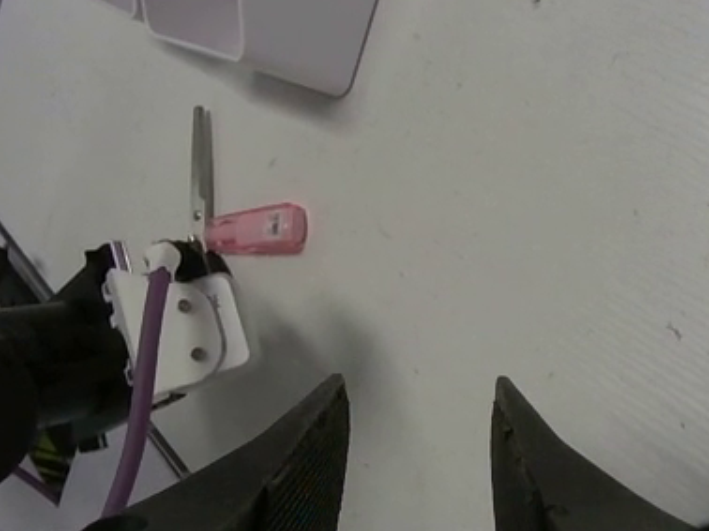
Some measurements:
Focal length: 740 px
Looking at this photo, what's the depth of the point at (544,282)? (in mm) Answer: 317 mm
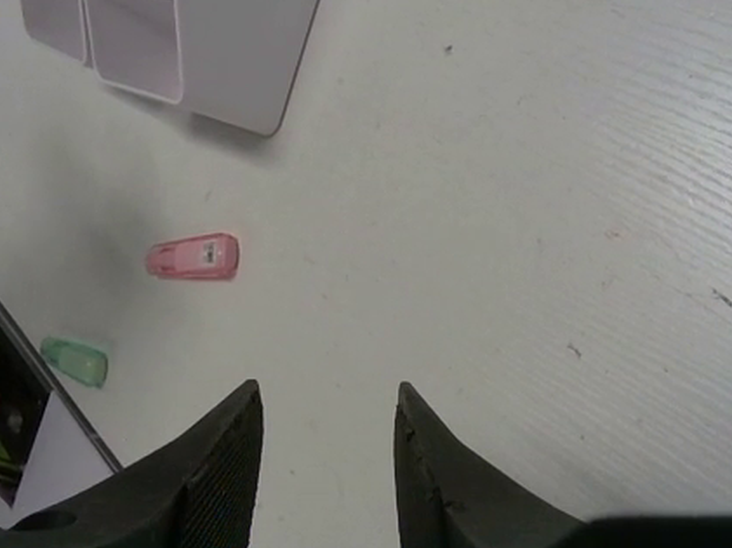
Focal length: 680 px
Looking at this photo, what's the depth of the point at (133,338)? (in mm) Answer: 486 mm
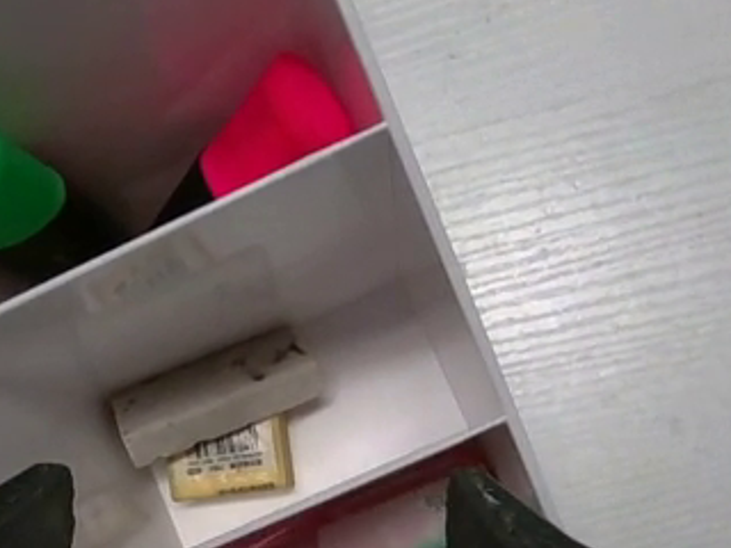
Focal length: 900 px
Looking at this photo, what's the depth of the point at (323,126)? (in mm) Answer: 191 mm
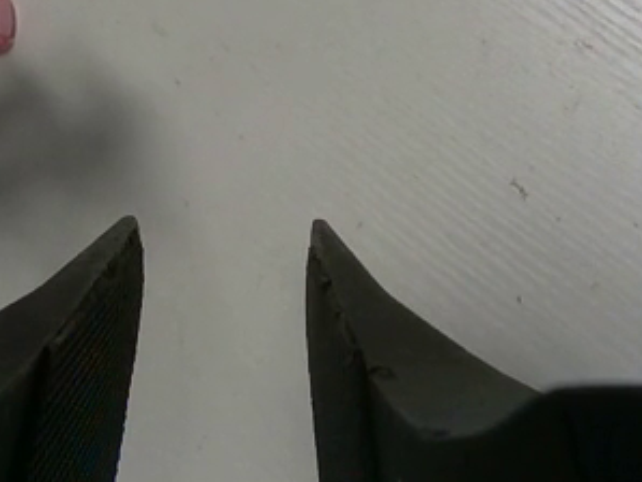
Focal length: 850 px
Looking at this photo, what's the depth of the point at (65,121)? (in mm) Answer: 367 mm
